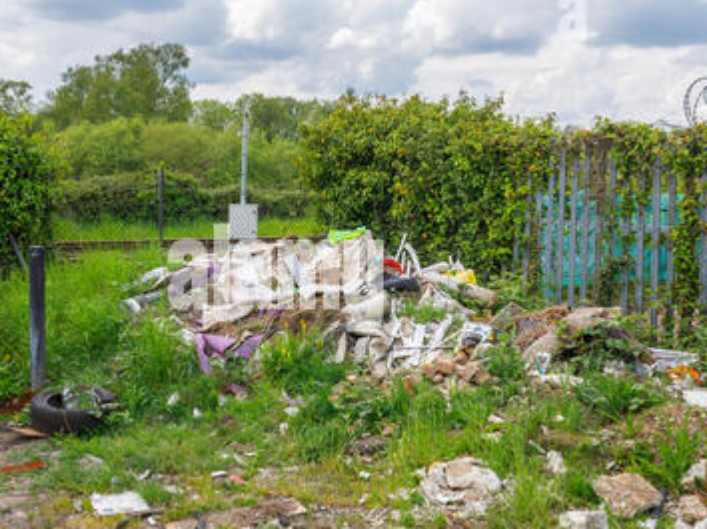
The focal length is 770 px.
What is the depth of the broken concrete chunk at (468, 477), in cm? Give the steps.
Opposite edges: (443, 476), (499, 478)
True span ≈ 37.8 cm
Apparent span = sqrt((499 - 443)^2 + (478 - 476)^2) = 56 px
Distance from the camera = focal length * true span / apparent span = 770 * 37.8 / 56 = 519.7 cm
